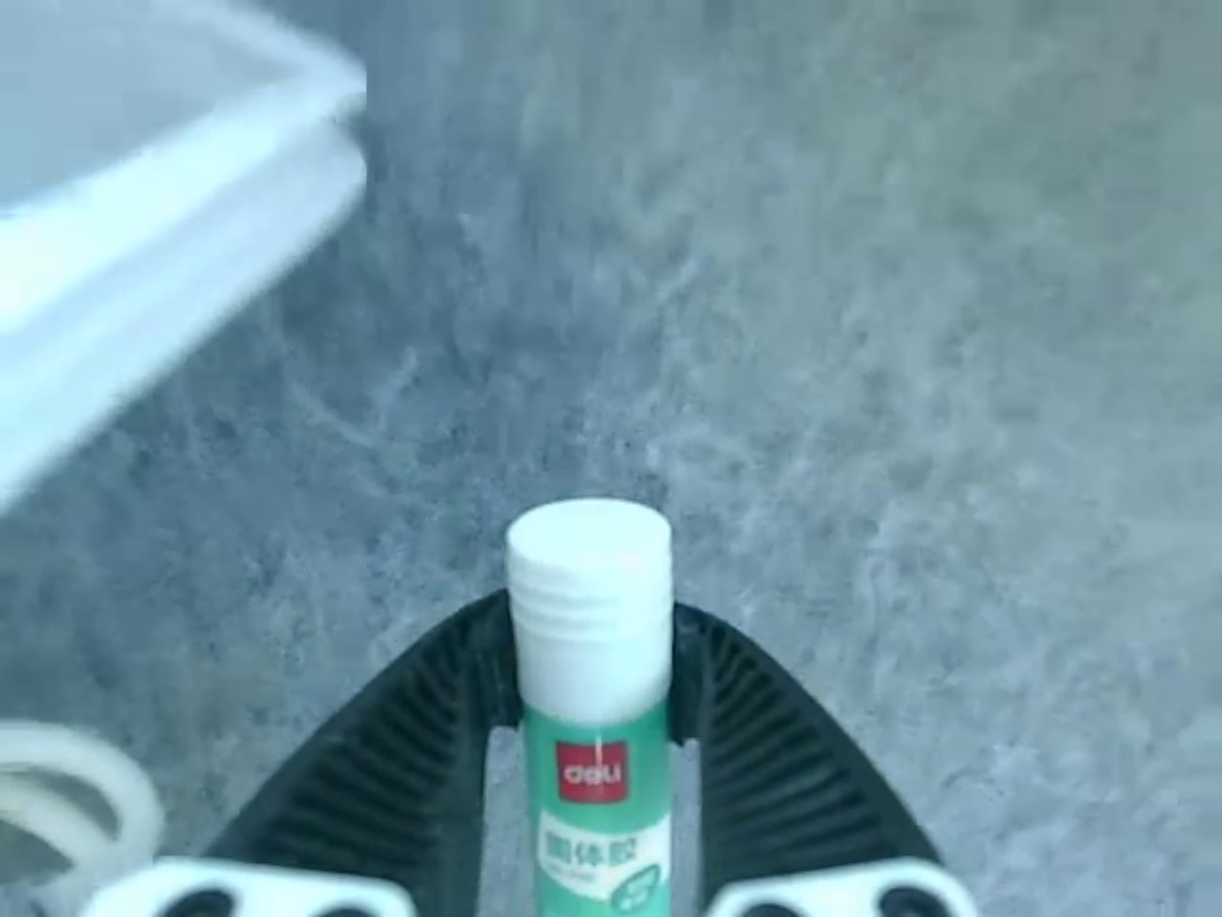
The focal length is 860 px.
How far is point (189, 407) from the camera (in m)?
0.177
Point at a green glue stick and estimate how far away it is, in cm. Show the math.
Location: (592, 593)
Edge pixels: (525, 712), (664, 705)
Size in pixels = √((664 - 525)² + (712 - 705)²) = 139 px
True size ≈ 1.9 cm
Depth = focal length × true size / size in pixels = 860 × 1.9 / 139 = 11.8 cm
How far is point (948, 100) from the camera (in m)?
0.173
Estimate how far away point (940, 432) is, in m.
0.176
